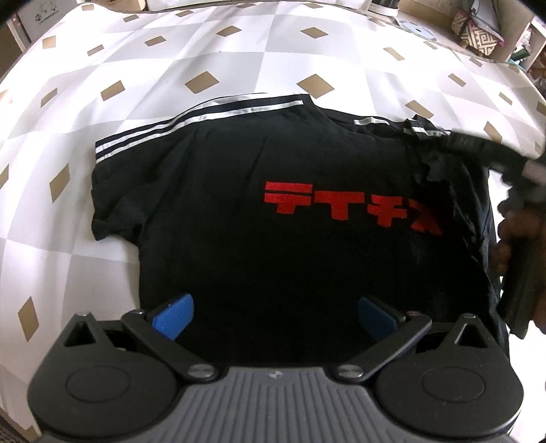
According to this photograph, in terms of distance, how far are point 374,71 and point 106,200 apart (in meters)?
0.439

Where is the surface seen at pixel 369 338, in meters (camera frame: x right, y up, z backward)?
(0.076, -0.082, -0.183)

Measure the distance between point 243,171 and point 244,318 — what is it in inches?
5.05

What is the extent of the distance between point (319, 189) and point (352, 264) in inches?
2.86

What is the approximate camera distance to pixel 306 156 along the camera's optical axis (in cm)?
23.4

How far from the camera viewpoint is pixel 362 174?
8.96 inches

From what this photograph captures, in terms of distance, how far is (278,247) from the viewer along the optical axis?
205 mm

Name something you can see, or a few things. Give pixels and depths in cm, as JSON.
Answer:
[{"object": "checked cloth", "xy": [239, 61], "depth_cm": 33.7}, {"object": "black T-shirt", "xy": [280, 211], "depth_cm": 21.6}]

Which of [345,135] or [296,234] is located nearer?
[296,234]

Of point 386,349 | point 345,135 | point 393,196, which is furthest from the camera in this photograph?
point 345,135

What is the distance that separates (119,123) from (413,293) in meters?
0.394

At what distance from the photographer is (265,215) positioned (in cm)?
21.4

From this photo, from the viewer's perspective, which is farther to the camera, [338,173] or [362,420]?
[338,173]

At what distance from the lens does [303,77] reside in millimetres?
323

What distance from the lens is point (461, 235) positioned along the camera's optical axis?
0.200m

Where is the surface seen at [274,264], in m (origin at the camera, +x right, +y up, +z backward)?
(0.000, -0.022, -0.201)

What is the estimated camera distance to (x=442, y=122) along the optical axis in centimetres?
31.1

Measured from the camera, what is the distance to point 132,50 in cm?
36.3
